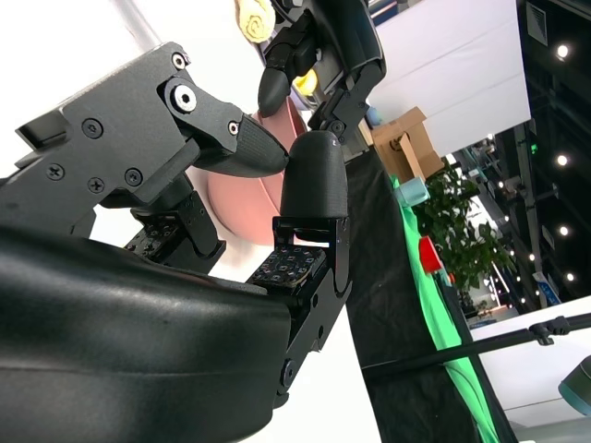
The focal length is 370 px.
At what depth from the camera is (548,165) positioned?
4075 millimetres

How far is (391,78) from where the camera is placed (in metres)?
1.986

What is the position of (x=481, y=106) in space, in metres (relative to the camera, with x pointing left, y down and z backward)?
(-1.090, -0.695, -2.145)

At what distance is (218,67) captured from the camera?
1.531 feet

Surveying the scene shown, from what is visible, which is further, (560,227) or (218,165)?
(560,227)

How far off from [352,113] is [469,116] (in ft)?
7.171

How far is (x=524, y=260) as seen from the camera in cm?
439.1

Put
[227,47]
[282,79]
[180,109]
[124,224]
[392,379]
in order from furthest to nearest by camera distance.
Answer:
[392,379], [227,47], [282,79], [124,224], [180,109]

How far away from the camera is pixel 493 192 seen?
4.355m

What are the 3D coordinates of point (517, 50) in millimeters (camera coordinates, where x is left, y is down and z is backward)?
(-1206, -952, -1975)

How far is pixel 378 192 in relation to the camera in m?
1.057

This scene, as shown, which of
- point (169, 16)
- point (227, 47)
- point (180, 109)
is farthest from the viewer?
point (227, 47)

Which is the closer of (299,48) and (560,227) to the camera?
(299,48)

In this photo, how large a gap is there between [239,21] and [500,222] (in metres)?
4.445

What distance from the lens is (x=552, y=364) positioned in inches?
63.10

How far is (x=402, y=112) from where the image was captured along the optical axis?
210.8cm

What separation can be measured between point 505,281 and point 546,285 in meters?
0.476

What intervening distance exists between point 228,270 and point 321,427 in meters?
0.162

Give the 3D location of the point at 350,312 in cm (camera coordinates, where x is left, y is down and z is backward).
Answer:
(-13.0, 22.0, -90.4)

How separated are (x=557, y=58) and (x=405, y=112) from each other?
7.508 feet

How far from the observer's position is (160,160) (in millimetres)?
87

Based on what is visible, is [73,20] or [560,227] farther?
[560,227]

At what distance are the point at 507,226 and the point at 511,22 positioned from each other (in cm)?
304.8
